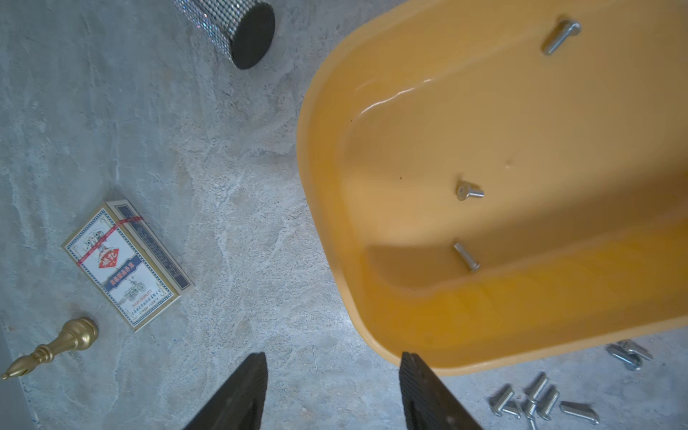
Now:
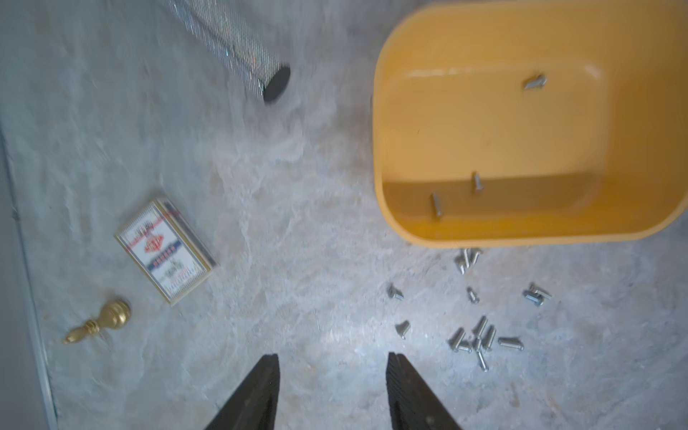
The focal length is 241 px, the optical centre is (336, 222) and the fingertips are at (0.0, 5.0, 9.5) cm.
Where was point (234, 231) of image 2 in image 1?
[209, 244]
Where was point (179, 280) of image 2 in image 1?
[141, 304]
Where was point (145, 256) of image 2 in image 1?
[100, 272]
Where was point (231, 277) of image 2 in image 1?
[208, 299]
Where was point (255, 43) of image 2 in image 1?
out of view
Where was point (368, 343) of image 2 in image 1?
[379, 390]
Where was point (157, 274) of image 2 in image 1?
[116, 295]
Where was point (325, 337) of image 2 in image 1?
[325, 379]
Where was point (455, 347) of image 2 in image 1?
[498, 409]
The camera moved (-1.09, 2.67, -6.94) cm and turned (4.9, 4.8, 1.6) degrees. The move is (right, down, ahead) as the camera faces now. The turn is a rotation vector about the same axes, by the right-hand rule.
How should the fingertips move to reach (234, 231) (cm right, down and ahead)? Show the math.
Match in image 1: (209, 244)
Lens distortion: small
With the camera's turn undone = (209, 244) rotated by (-4.9, -4.8, -1.6) degrees = (181, 271)
Disparity in x = 181 − 234 = -53 px
Pixels from centre = 181 − 336 = -155 px
Depth = (focal length × move right − pixels from centre × move ahead) / disparity = (241 × (-1.09) − (-155) × (-6.94)) / (-53) = (-262.69 − 1075.7) / (-53) = -1338.39 / (-53) = 25.3 cm
Right of the camera = (x − centre x) × depth / focal length = (234 − 336) × 25.3 / 241 = -10.7 cm
Down from the camera = (y − centre y) × depth / focal length = (231 − 222) × 25.3 / 241 = 0.9 cm
From the fingertips = (right, down, depth) − fingertips = (-10.7, 0.9, 25.3) − (0.0, 5.0, 9.5) = (-10.7, -4.1, 15.8) cm
Between the fingers? no
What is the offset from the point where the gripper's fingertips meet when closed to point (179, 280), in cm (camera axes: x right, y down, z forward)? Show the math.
Match in image 1: (141, 304)
Lens distortion: small
With the camera's turn undone = (141, 304) rotated by (-4.9, -4.8, -1.6) degrees = (100, 342)
Disparity in x = 100 − 179 = -79 px
Pixels from centre = 100 − 336 = -236 px
Depth = (focal length × move right − pixels from centre × move ahead) / disparity = (241 × (-1.09) − (-236) × (-6.94)) / (-79) = (-262.69 − 1637.84) / (-79) = -1900.53 / (-79) = 24.1 cm
Right of the camera ≈ -15.7 cm
Down from the camera ≈ 5.4 cm
From the fingertips = (right, down, depth) − fingertips = (-15.7, 5.4, 24.1) − (0.0, 5.0, 9.5) = (-15.7, 0.4, 14.6) cm
Between the fingers? no
